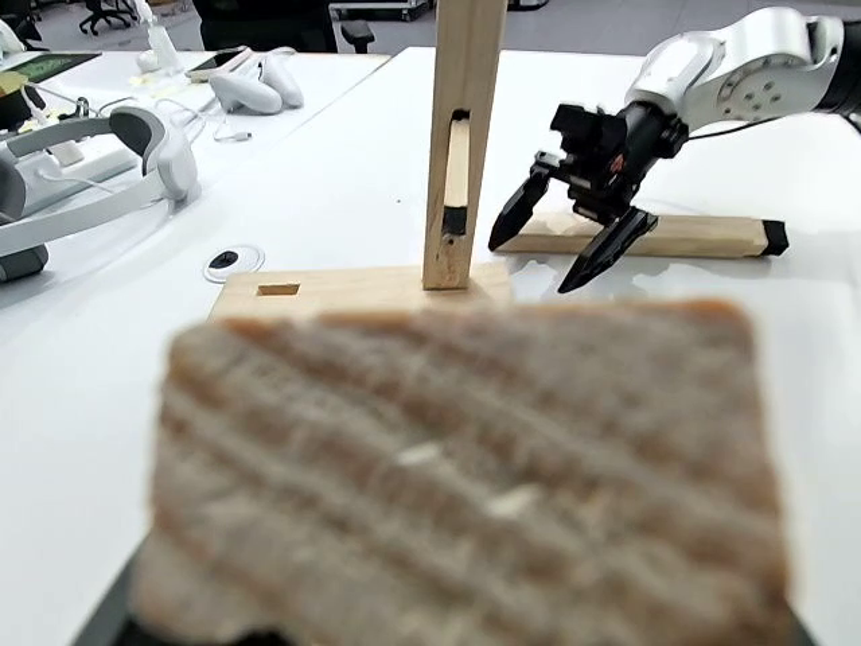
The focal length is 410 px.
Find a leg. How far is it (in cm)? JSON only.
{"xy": [471, 26], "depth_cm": 20.8}
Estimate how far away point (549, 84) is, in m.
0.612
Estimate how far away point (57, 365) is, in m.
0.340
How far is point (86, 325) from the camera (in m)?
0.367
